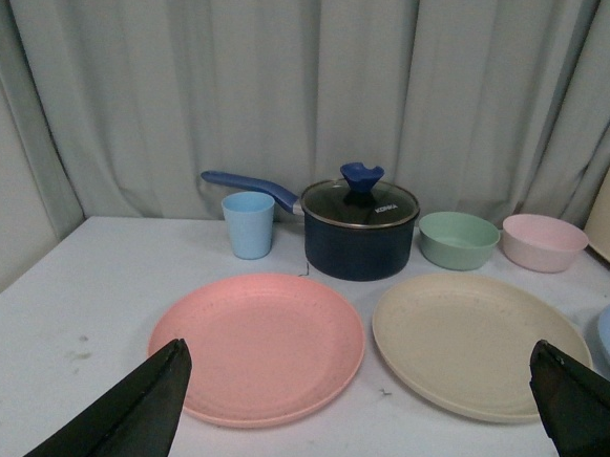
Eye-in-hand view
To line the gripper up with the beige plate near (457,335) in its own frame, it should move 6.2 inches right and 9.9 inches down.
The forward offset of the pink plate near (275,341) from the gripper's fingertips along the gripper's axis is 11.1 inches.
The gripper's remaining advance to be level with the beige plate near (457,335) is 11.5 inches.
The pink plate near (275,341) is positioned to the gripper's left.
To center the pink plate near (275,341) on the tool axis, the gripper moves 2.0 inches left and 9.8 inches down.
